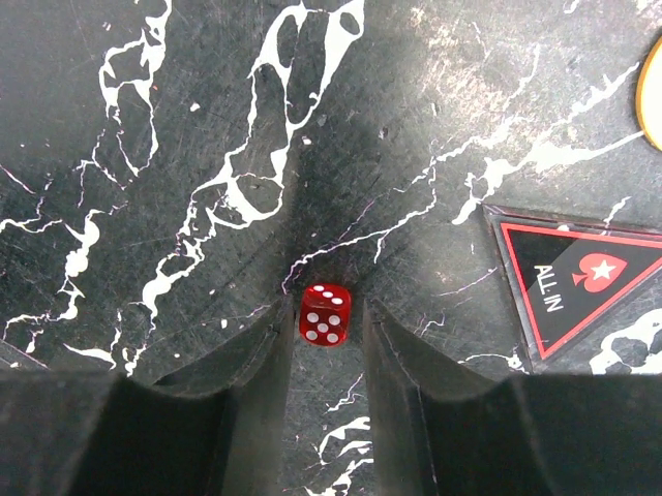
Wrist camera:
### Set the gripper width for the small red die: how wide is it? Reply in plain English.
1.8 cm or so.

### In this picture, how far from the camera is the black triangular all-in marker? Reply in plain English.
14.0 cm, roughly.

